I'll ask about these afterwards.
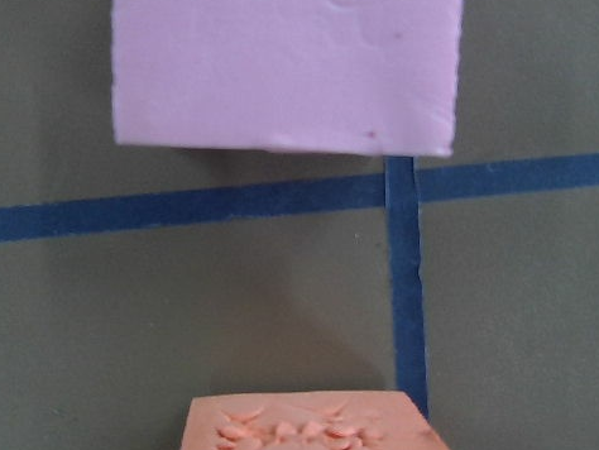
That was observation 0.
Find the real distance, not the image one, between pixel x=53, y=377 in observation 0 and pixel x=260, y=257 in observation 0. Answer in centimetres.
7.0 cm

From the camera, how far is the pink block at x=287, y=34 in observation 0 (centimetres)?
10.4 cm

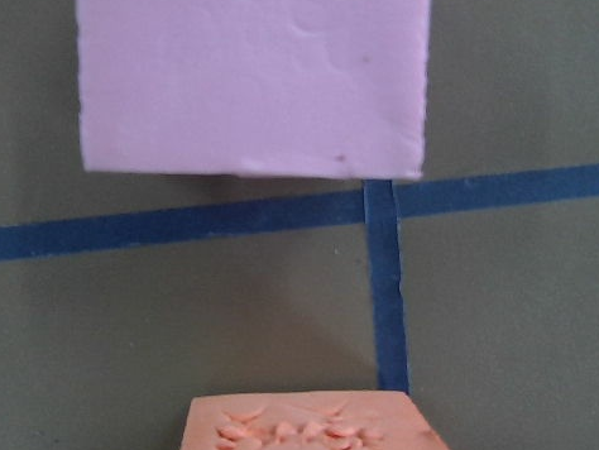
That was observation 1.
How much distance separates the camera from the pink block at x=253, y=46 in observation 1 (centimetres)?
10.3 cm

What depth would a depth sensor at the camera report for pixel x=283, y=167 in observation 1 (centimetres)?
10.6 cm

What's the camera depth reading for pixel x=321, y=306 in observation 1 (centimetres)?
17.2 cm

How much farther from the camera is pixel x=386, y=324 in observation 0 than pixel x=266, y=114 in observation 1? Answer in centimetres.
7.1 cm

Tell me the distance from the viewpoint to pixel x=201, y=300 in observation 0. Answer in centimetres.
16.9 cm

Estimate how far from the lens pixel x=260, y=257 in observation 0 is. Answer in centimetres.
16.9 cm

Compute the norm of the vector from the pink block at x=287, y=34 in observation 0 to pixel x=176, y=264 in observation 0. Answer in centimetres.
8.4 cm

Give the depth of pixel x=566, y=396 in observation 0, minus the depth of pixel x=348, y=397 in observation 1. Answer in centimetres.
2.6 cm

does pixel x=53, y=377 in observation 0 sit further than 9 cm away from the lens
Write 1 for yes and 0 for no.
1

